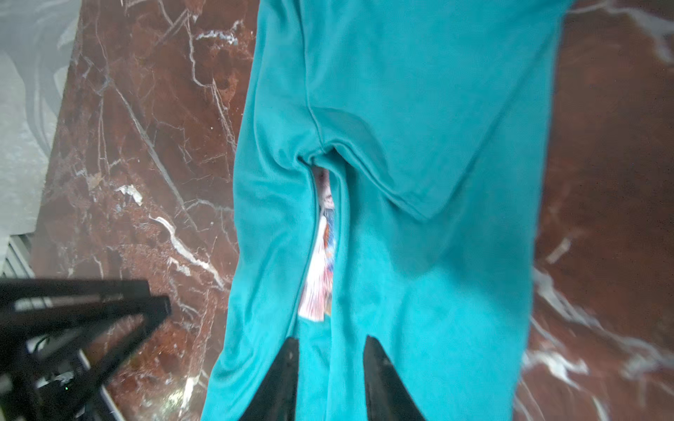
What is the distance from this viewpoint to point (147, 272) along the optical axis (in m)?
0.263

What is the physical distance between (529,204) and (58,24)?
63.3cm

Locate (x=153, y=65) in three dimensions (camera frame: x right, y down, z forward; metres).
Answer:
(-0.190, -0.148, 0.255)

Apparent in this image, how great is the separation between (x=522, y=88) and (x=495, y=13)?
4.1 centimetres

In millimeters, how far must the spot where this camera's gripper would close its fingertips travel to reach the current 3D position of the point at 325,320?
82

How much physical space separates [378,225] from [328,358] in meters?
0.099

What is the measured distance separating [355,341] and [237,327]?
0.101 meters

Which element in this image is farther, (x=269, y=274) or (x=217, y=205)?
(x=217, y=205)

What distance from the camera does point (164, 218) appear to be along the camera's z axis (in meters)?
0.250

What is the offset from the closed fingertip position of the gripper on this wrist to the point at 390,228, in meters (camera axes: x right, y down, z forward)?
(0.039, -0.040, 0.052)

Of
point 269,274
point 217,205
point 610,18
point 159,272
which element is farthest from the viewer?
point 159,272

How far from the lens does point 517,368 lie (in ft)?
0.407

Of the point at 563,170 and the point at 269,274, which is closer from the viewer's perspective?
the point at 563,170

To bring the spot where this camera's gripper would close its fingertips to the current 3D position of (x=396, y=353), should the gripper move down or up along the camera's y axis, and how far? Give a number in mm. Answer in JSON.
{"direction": "down", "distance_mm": 34}

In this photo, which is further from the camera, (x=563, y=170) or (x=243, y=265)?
(x=243, y=265)

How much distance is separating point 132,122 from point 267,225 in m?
0.228

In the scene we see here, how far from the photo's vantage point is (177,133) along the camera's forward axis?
0.789ft

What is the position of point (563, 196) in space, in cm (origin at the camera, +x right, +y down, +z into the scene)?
(11.9, -0.7, 12.0)

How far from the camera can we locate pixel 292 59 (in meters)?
0.167

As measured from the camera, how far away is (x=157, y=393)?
258 mm

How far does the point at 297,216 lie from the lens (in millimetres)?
175

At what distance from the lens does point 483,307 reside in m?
0.127

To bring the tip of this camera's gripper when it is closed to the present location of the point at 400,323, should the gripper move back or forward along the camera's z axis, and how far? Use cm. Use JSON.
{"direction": "forward", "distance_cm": 5.3}

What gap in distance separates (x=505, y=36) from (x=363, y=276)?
0.487 ft

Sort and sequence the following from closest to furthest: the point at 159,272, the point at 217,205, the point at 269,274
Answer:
the point at 269,274 → the point at 217,205 → the point at 159,272

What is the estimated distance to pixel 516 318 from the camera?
12.3 centimetres

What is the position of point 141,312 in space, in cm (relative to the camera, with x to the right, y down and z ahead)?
(-11.2, 5.7, 14.1)
